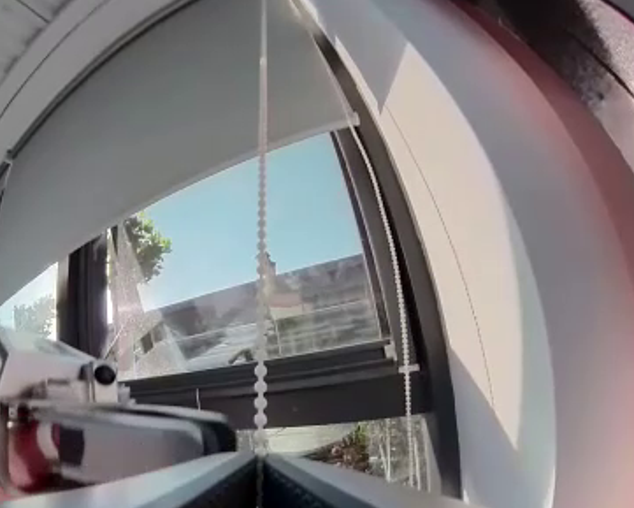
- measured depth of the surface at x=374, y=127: 506 mm.
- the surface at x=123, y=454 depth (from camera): 70 mm.
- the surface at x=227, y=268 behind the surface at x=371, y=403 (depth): 190 mm.
